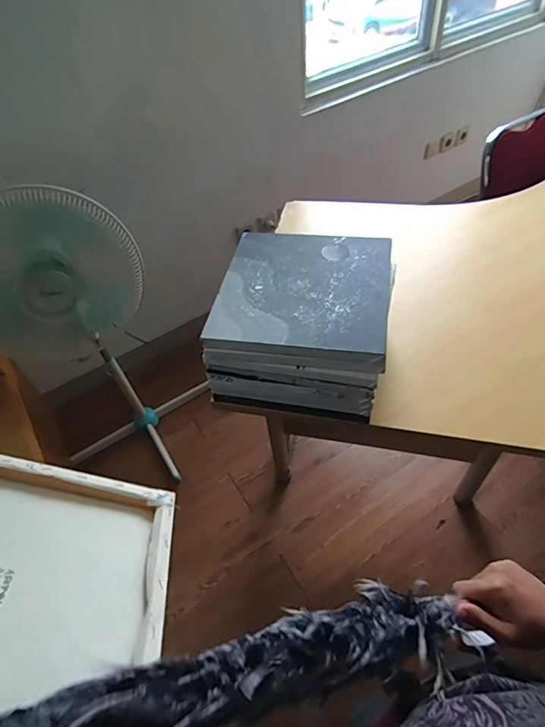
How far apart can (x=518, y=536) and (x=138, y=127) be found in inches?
69.96

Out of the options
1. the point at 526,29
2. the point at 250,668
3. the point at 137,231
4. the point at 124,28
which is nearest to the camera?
the point at 250,668

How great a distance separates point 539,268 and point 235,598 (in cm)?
121.6

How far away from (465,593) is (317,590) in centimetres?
96.7

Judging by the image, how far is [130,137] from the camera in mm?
1411

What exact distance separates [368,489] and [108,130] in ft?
4.71

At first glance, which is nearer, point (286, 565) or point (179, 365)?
point (286, 565)

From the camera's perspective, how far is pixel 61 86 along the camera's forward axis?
124.4 cm

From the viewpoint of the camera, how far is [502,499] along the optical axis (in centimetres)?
142.8

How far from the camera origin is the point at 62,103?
1.27 m

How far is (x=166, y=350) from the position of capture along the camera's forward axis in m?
1.73

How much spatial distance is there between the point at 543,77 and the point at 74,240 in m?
2.35

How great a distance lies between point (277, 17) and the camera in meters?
1.33

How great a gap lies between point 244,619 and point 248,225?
1398mm

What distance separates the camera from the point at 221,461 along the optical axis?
159.3 cm

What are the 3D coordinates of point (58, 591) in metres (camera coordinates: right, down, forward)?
(-0.204, 0.218, 0.418)

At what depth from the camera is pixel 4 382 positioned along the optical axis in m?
1.38

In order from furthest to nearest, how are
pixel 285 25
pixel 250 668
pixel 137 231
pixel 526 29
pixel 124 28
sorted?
1. pixel 526 29
2. pixel 137 231
3. pixel 285 25
4. pixel 124 28
5. pixel 250 668

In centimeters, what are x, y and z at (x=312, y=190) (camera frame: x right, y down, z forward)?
(16.0, -69.3, 175.5)

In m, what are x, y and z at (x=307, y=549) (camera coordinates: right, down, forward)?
(0.113, 0.595, 1.397)

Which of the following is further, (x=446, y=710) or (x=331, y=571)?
(x=331, y=571)

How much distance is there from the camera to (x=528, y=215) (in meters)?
1.07

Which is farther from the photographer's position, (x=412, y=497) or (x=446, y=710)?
(x=412, y=497)
